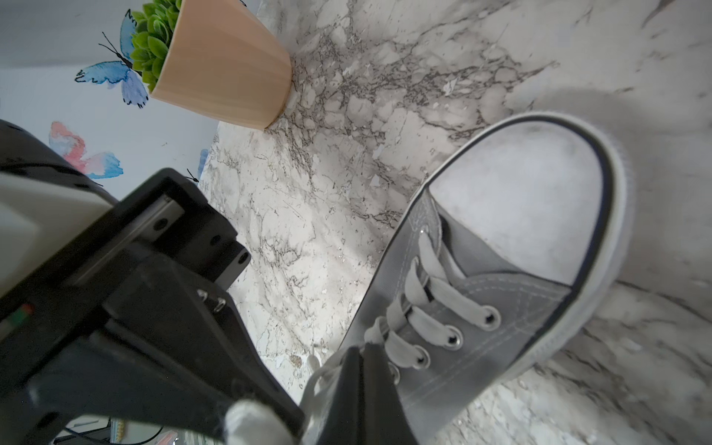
Prompt: what is distance of the spot at pixel x=244, y=73 to the camera
Response: 27.3 centimetres from the camera.

Prompt: If you stretched a string from the spot at pixel x=429, y=383 straight to the spot at pixel x=284, y=109, how long would it be?
Response: Just about 32.6 centimetres.

Prompt: From the camera, how far is the spot at pixel x=429, y=383?
Response: Estimated at 10.4 centimetres.

Prompt: Of the spot at pixel x=281, y=34 and the spot at pixel x=520, y=194, which one is farther from the camera?
Response: It's the spot at pixel x=281, y=34.

Prompt: The spot at pixel x=284, y=109 vs the spot at pixel x=588, y=43, which is nearer the lens?
Response: Closer: the spot at pixel x=588, y=43

Prompt: what is distance of the spot at pixel x=425, y=267 to the camera
Response: It's 11.4 centimetres away.

